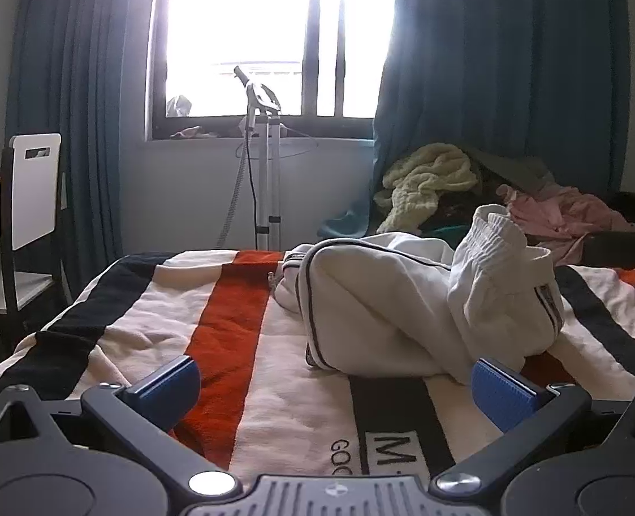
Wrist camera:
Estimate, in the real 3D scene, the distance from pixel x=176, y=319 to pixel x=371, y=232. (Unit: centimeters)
Looks like 117.7 cm.
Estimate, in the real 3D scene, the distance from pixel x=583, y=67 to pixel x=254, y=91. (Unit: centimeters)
Looks like 164.9 cm.
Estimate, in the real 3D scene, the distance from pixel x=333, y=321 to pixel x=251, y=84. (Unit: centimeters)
Looks like 125.8 cm.
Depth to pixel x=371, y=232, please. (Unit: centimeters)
Somewhere near 165.5 cm.
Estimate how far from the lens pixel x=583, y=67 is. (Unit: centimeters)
About 170.6 cm from the camera.
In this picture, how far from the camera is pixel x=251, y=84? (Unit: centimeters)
Close to 148.0 cm.
